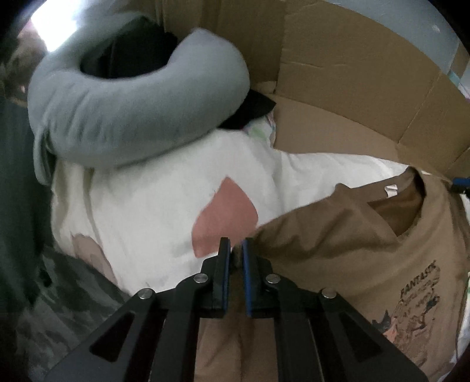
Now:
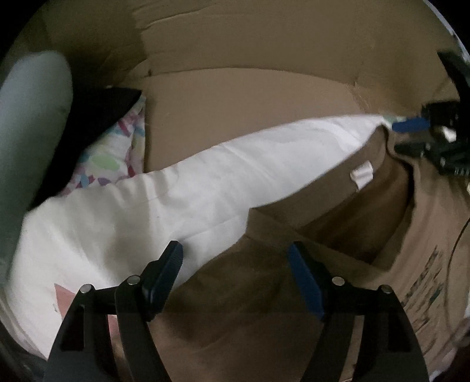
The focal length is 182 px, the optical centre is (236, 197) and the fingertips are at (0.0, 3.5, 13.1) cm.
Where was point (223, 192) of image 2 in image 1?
[324, 174]
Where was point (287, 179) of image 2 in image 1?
[354, 180]
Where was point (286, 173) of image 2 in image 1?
[354, 177]
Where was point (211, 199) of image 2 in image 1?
[318, 175]
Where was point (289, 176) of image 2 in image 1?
[356, 179]
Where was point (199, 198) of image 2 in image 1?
[311, 173]
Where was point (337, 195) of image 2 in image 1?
[377, 195]
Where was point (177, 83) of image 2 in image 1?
[293, 107]
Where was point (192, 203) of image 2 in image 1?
[307, 174]
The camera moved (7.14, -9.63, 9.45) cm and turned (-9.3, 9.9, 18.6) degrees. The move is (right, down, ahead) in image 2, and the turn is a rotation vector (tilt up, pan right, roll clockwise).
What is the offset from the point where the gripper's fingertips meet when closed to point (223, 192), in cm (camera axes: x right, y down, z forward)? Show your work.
Same point in image 1: (324, 174)
Lens distortion: too large to triangulate
Depth by eye ≈ 14.3 cm
Right of the camera = (x - centre x) × depth / focal length = (223 - 236) × 14.3 / 182 = -1.0 cm
Down from the camera = (y - centre y) × depth / focal length = (192 - 197) × 14.3 / 182 = -0.4 cm
Offset = (right, down, depth) - fingertips = (-1.0, -0.4, 14.3) - (0.0, 3.5, 13.1) = (-1.0, -3.9, 1.2) cm
Would closing now pinch that exact spot? no
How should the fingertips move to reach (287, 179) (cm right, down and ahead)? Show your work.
Same point in image 1: (354, 180)
Lens distortion: too large to triangulate
Depth by eye ≈ 14.6 cm
Right of the camera = (x - centre x) × depth / focal length = (287 - 236) × 14.6 / 182 = 4.1 cm
Down from the camera = (y - centre y) × depth / focal length = (179 - 197) × 14.6 / 182 = -1.4 cm
Offset = (right, down, depth) - fingertips = (4.1, -1.4, 14.6) - (0.0, 3.5, 13.1) = (4.1, -4.9, 1.5) cm
Would closing now pinch that exact spot? no
